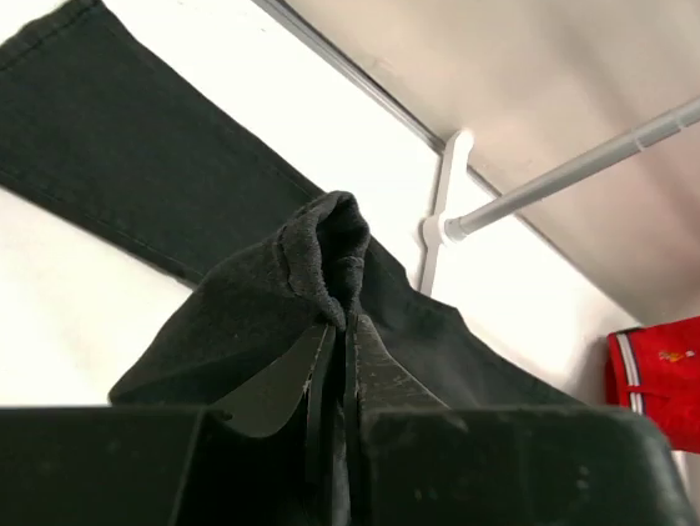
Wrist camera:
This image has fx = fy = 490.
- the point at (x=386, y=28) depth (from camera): 61.9cm
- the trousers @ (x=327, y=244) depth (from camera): 16.7cm
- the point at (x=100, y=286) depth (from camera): 37.5cm
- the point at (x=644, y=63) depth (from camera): 57.0cm
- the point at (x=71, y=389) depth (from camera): 33.9cm
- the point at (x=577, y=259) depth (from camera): 85.4cm
